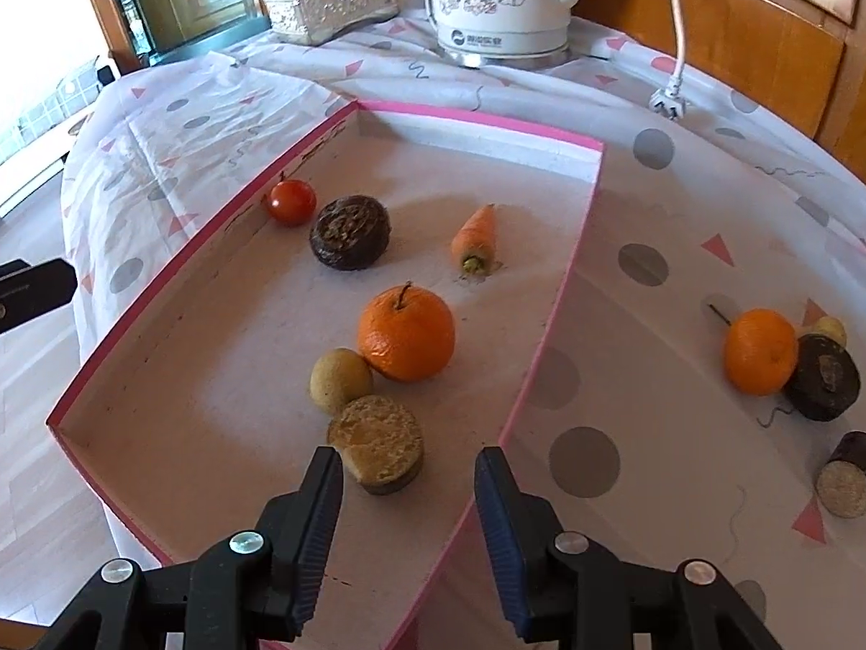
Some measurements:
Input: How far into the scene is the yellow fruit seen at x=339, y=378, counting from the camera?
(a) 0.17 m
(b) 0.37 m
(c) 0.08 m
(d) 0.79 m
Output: a
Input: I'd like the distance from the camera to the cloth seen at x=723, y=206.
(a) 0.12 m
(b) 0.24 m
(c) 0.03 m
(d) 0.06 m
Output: b
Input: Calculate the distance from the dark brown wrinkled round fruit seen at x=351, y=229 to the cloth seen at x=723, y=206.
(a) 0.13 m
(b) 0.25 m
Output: b
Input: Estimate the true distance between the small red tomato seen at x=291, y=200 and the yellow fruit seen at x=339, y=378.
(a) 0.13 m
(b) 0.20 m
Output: a
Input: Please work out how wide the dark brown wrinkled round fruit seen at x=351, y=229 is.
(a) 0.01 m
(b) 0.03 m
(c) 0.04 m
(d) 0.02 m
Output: c
